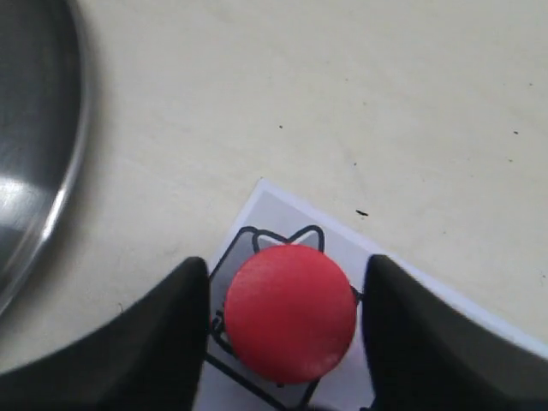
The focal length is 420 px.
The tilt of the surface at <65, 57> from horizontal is 30 degrees.
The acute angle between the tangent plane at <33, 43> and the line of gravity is 83 degrees.
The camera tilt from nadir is 15 degrees.
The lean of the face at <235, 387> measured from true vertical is 89 degrees.
